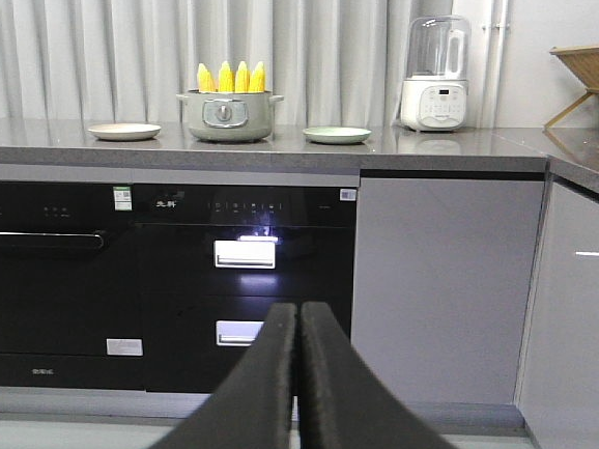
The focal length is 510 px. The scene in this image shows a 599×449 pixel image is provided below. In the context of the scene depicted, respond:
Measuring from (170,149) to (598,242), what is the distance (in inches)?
39.29

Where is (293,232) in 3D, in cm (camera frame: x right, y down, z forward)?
(-1.4, 2.2, 136.3)

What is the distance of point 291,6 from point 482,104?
760 millimetres

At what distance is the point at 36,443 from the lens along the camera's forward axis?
4.898 ft

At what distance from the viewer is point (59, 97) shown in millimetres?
1917

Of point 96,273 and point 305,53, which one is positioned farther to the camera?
point 305,53

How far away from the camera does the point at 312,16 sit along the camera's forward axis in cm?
179.2

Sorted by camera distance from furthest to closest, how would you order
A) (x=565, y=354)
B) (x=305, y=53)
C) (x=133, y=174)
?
(x=305, y=53)
(x=133, y=174)
(x=565, y=354)

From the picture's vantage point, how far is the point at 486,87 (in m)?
1.823

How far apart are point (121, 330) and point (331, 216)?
664 mm

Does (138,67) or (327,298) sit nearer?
(327,298)

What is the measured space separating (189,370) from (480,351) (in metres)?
0.818

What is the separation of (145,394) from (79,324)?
11.15 inches

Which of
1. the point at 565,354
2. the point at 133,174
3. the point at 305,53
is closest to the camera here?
the point at 565,354

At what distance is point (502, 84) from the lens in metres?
1.824

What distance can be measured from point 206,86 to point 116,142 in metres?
0.301

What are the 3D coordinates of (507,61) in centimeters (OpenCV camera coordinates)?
(72.9, -57.2, 180.0)

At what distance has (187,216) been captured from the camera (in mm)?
1359

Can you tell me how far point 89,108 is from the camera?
1919 millimetres

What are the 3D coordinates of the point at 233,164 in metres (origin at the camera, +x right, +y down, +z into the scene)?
(-0.166, -0.153, 1.302)

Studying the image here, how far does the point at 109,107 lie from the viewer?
1.915 meters

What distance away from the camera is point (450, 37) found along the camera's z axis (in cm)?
164.0

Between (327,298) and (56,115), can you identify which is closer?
(327,298)
